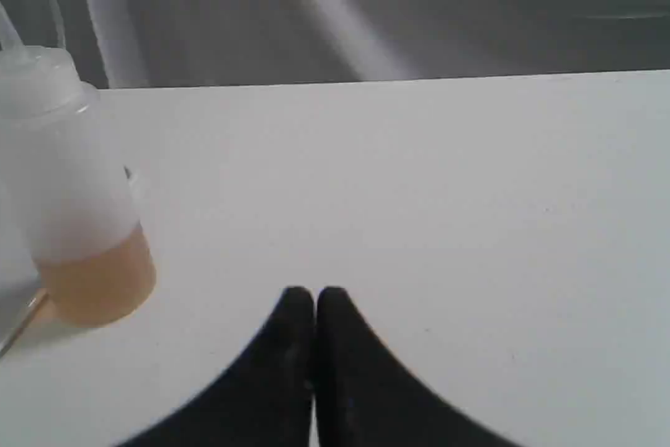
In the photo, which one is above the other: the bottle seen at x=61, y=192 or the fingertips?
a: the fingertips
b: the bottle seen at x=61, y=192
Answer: b
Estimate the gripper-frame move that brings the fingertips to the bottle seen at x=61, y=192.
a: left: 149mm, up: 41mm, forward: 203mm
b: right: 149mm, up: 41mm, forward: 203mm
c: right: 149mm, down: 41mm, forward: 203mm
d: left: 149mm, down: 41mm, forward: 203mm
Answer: d
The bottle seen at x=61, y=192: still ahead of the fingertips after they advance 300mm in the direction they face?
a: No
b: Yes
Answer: a
